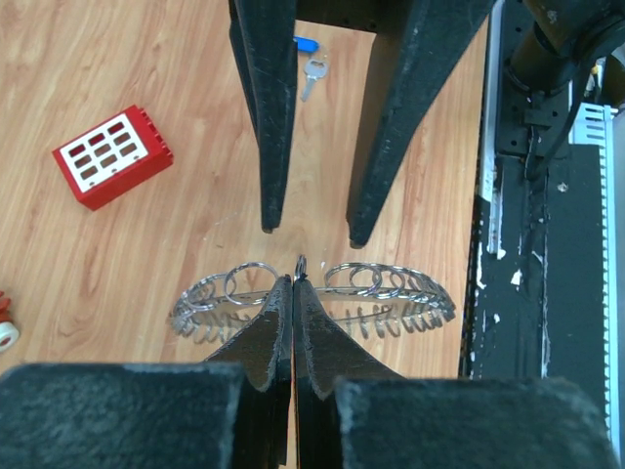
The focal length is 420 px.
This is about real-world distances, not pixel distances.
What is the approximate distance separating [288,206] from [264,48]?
12.79 inches

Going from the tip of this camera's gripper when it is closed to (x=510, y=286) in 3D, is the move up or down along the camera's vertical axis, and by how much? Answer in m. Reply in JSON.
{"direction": "down", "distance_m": 0.031}

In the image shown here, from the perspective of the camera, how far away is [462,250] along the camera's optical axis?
413 mm

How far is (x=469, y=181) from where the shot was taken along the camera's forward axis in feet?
1.421

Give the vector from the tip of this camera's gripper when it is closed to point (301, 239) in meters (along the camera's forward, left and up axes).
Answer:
(0.267, 0.005, 0.013)

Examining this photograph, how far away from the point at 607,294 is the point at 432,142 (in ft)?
0.720

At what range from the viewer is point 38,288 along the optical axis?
0.404m

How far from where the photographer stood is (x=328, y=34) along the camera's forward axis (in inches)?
18.94

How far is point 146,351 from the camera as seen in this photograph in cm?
38.8

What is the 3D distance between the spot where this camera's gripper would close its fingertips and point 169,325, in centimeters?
28.6

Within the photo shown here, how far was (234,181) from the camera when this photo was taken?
0.434 m

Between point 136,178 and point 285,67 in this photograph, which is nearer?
point 285,67

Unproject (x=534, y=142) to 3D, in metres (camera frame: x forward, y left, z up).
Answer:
(0.431, -0.223, 0.093)

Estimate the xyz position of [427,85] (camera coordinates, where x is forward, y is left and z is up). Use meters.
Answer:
(0.107, -0.029, 0.037)

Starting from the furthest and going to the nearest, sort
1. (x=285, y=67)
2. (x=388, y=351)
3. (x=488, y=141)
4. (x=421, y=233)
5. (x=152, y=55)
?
1. (x=152, y=55)
2. (x=488, y=141)
3. (x=421, y=233)
4. (x=388, y=351)
5. (x=285, y=67)

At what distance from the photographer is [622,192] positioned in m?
0.428

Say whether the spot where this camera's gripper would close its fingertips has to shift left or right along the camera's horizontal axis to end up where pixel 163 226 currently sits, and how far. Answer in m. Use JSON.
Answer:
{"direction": "left", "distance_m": 0.144}

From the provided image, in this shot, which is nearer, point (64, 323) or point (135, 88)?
point (64, 323)

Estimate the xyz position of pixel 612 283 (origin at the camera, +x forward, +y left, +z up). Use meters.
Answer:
(0.403, -0.282, -0.046)

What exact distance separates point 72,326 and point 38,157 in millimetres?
190

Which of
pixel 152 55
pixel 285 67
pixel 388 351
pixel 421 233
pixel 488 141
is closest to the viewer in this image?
pixel 285 67

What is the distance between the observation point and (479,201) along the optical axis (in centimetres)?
43.2

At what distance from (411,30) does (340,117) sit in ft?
1.185

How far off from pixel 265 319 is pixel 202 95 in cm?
41.1

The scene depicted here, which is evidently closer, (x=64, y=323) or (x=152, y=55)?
(x=64, y=323)

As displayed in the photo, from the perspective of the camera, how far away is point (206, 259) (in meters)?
0.412
